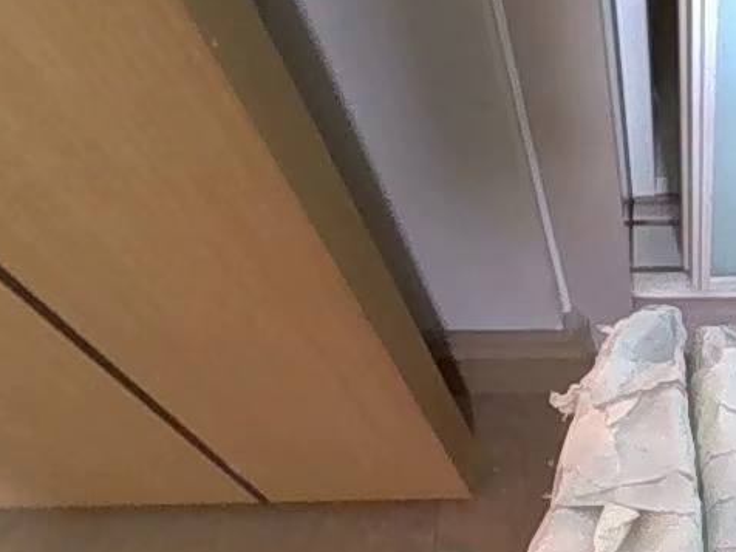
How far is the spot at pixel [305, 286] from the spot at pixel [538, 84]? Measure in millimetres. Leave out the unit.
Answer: 160
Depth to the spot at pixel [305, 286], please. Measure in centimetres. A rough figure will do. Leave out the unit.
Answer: 47
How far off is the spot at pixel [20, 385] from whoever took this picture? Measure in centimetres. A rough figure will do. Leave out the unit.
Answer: 60
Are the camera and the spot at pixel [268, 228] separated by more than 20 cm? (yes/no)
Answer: yes
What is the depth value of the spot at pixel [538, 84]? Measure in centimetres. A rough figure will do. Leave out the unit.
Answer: 52
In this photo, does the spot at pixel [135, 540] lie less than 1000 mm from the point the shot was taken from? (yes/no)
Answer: yes
